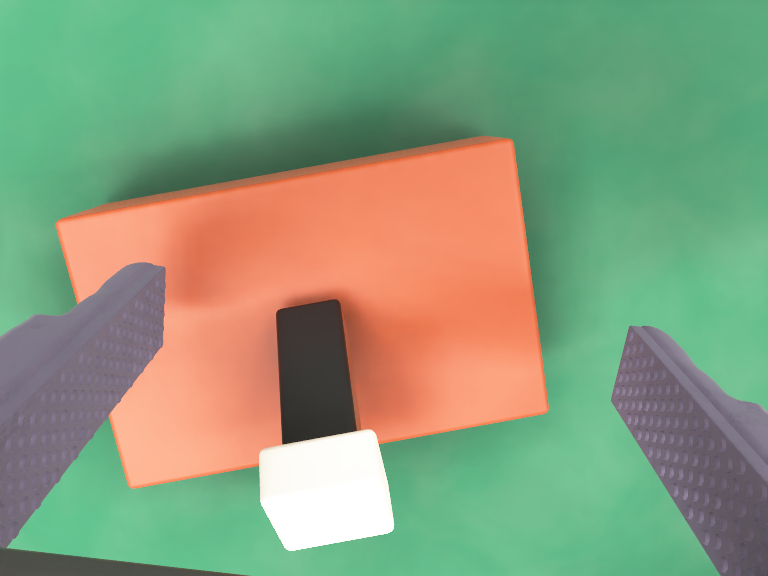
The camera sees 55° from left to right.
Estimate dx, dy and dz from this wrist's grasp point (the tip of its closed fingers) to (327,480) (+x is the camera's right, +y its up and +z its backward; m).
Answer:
(-0.016, -0.033, 0.031)

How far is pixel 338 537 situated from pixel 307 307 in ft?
0.218

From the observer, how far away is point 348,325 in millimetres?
230

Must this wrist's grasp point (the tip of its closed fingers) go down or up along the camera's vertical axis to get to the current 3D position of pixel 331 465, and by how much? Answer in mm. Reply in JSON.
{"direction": "down", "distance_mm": 30}

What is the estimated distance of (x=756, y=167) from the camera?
0.271 m

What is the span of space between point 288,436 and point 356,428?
0.018 meters

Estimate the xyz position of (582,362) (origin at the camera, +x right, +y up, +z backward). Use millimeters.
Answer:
(77, -29, -284)

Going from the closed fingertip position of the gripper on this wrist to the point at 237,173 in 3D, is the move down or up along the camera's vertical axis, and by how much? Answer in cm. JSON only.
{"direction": "up", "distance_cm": 5.4}

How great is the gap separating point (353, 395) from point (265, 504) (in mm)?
41

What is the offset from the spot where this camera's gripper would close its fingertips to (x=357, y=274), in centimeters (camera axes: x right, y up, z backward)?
(-1.1, 1.7, -1.9)

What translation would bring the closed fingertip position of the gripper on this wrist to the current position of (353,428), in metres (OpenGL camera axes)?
(-0.011, -0.023, 0.016)

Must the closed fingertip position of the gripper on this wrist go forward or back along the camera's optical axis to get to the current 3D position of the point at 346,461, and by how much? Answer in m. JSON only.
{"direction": "back", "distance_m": 0.028}

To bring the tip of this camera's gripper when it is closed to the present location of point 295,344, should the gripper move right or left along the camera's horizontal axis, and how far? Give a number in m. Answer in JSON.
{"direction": "left", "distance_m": 0.028}

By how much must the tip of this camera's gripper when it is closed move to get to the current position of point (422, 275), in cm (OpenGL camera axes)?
(0.9, 1.7, -2.0)

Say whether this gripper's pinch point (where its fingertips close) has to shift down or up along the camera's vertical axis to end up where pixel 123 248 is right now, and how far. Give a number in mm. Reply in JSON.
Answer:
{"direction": "up", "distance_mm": 25}

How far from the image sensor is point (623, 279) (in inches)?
10.93

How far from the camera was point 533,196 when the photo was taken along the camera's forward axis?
269 millimetres

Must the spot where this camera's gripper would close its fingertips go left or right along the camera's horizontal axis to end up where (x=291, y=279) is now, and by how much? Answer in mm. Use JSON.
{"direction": "left", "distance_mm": 31}

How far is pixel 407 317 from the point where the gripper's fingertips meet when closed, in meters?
0.023

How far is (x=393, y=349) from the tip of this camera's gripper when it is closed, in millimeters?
26
